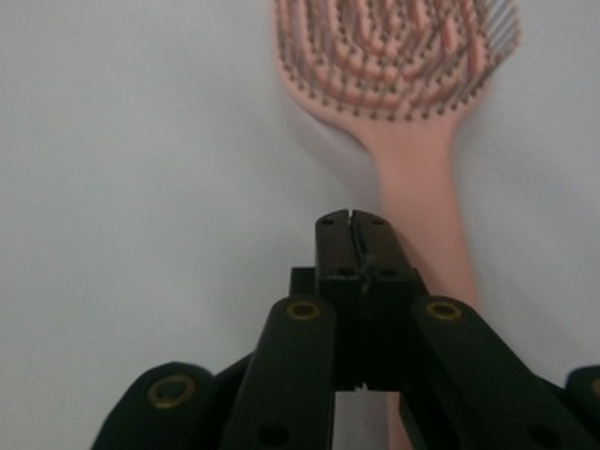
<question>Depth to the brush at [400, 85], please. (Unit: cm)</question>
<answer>Looks like 11.9cm.</answer>
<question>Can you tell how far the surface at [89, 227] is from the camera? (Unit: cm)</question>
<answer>About 12.7cm.</answer>
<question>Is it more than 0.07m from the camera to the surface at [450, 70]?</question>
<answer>Yes.</answer>
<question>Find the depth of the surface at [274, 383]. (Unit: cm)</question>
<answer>It's 5.5cm away.</answer>
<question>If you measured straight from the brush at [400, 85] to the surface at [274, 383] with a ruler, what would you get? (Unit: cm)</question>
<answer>About 9.5cm.</answer>
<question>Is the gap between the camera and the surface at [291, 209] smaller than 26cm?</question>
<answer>Yes.</answer>
